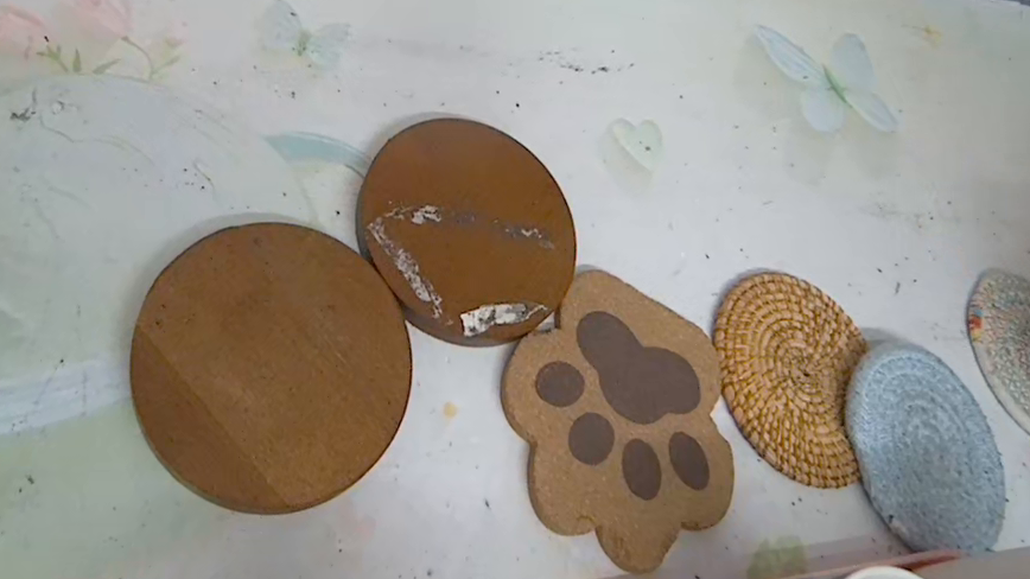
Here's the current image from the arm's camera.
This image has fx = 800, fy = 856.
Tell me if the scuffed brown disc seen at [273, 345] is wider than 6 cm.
yep
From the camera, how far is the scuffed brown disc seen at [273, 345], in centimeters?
~31.9 cm
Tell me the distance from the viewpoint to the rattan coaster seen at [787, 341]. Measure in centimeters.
~43.0 cm
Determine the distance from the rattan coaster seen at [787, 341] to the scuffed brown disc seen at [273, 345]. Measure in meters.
~0.272 m
